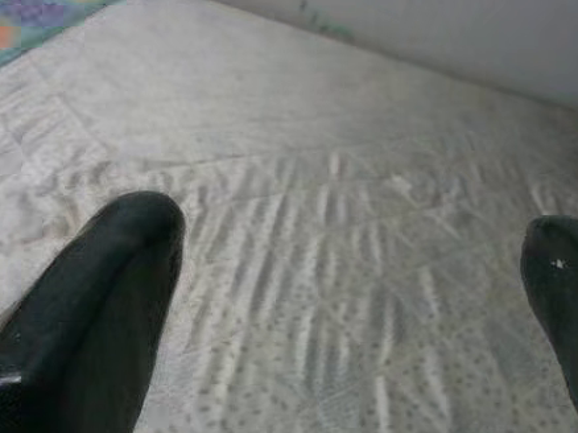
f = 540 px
- What distance is there between the surface at (x=124, y=246) and the surface at (x=74, y=40)? I need it in mm.
- About 1025 mm.
- What distance is there between the surface at (x=549, y=388) and the surface at (x=195, y=403)? I need it in mm.
- About 387 mm.
- What distance is there between the surface at (x=94, y=295) and the surface at (x=436, y=362)? I need it in mm.
- About 554 mm.
- What's the camera's distance to the surface at (x=94, y=295)? I need it in mm.
- About 70 mm.
